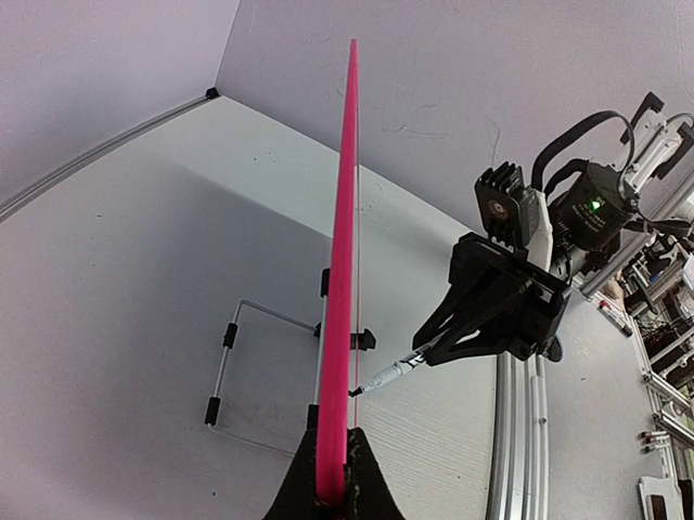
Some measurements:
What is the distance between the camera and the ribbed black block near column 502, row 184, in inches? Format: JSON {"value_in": 7.9}
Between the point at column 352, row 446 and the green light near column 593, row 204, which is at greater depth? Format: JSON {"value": "green light near column 593, row 204"}
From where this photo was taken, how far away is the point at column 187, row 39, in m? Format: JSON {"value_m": 0.613}
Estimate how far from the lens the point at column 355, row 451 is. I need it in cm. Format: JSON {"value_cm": 7.7}
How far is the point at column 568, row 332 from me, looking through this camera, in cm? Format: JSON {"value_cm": 65.6}
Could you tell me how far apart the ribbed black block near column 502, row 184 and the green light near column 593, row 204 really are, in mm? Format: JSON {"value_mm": 112}
